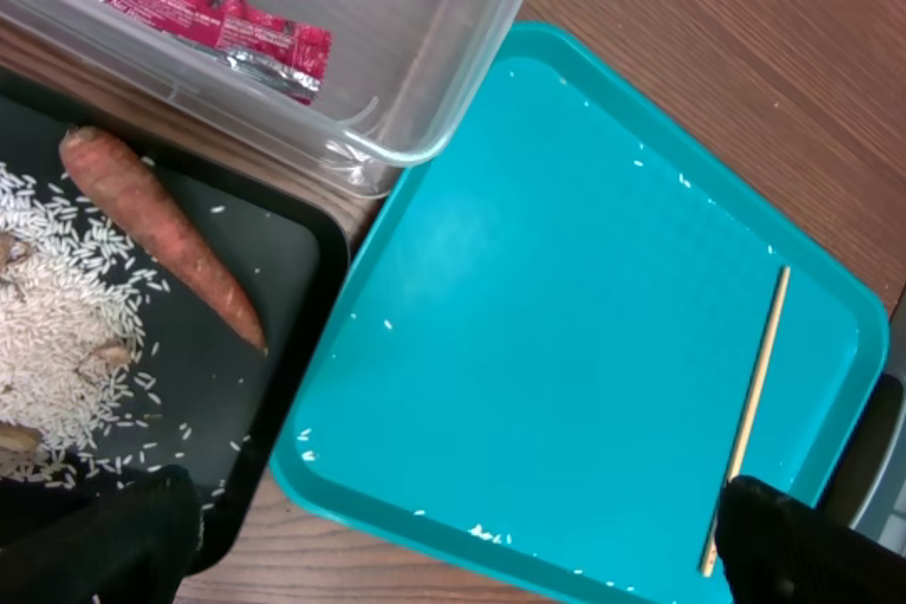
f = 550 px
Operator: Which direction along each gripper axis, and how far, to get the fingertips on the carrot at column 109, row 173 (mm)? Positive means right and down and forward.
Robot: [-151, -20, 162]
Operator: How much left-right adjustment before the fingers are lined up with the black tray at column 229, row 388 (mm)? Positive means right.
Robot: -121
Operator: How far forward is the black tray at column 229, row 388, measured from the fingertips along where the gripper points (mm)?
Robot: 164
